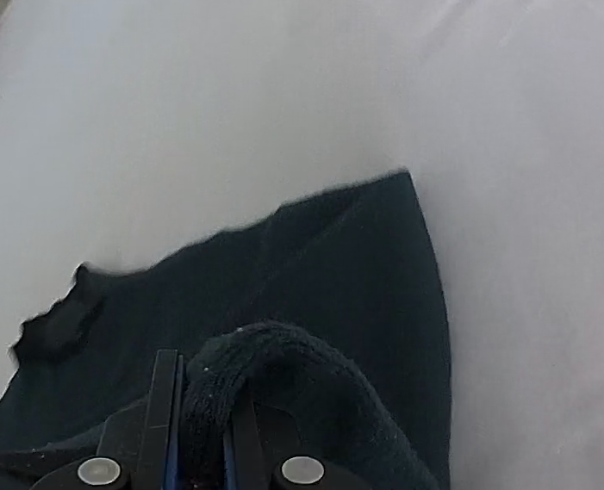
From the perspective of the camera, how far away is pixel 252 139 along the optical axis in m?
0.333

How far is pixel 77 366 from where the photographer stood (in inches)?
14.35

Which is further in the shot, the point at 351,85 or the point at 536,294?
the point at 351,85

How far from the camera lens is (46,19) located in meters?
0.777

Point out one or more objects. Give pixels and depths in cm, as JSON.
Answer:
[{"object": "white bed sheet", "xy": [471, 20], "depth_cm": 24.5}]

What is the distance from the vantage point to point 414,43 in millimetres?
267

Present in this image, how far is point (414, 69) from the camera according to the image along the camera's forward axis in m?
0.263

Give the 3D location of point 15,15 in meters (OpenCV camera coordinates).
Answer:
(-0.622, -0.526, 0.983)

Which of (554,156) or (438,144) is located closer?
(554,156)

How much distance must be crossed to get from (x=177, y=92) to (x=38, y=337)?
23.6cm

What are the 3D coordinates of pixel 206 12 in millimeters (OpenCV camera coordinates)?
(-76, -201, 420)

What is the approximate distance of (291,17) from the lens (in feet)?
1.125

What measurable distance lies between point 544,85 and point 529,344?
0.110 metres

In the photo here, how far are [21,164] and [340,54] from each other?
0.490 meters

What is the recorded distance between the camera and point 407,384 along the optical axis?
201 mm

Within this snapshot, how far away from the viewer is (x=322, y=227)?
0.260 meters

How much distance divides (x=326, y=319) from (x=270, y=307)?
1.36 inches

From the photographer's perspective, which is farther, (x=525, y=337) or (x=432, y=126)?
(x=432, y=126)
